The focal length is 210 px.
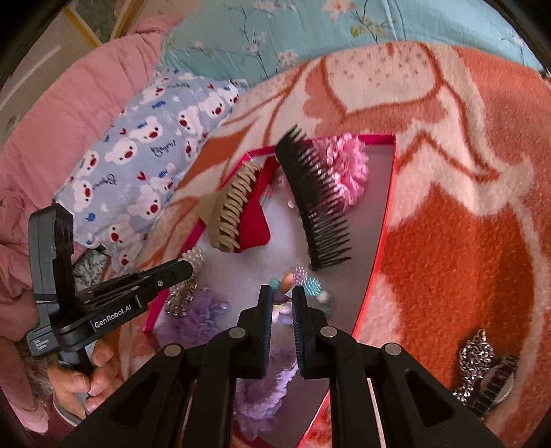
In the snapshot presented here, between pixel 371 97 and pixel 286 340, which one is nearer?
pixel 286 340

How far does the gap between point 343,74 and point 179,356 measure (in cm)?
41.6

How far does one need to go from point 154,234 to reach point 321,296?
1.210 ft

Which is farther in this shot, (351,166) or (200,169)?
(200,169)

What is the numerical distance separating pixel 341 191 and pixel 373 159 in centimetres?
6.6

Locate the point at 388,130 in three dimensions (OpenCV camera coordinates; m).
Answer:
(0.132, -0.129, 0.210)

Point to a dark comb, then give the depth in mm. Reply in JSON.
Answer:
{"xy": [313, 200], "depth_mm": 180}

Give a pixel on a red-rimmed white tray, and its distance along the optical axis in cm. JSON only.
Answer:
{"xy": [385, 213], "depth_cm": 13.4}

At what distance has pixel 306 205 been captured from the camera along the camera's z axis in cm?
18.6

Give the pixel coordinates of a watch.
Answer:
(492, 388)

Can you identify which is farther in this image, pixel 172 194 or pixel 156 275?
pixel 172 194

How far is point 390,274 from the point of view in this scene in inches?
5.55

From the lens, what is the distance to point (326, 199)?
171 mm

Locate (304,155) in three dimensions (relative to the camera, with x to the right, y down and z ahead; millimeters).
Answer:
(22, -73, 182)

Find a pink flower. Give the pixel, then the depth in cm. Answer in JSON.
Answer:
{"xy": [344, 169], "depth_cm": 16.8}

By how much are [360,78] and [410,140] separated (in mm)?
169

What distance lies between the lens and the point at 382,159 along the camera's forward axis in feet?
0.604

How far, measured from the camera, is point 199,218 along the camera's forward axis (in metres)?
0.254

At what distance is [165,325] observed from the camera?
0.196 meters

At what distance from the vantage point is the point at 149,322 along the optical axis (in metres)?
0.204

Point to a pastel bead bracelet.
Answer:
(303, 278)

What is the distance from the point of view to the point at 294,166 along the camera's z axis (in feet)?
0.627
